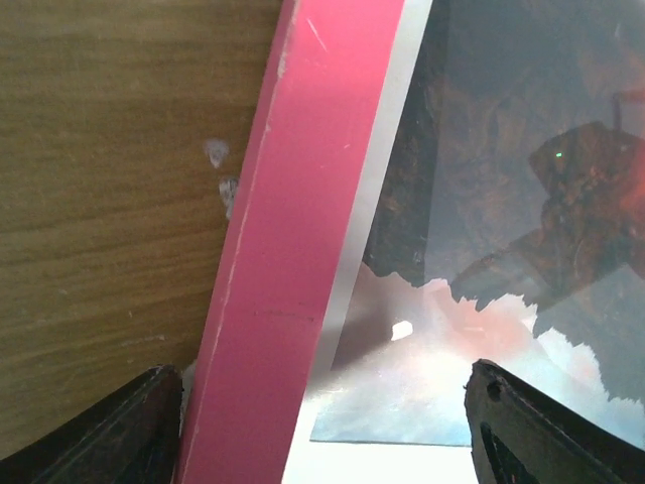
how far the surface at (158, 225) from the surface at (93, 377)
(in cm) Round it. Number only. 4
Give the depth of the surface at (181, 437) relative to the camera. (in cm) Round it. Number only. 9
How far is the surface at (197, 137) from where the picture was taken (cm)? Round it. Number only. 9
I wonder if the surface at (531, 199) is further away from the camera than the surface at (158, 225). yes
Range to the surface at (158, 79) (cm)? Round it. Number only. 9
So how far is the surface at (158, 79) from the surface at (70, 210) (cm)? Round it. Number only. 3
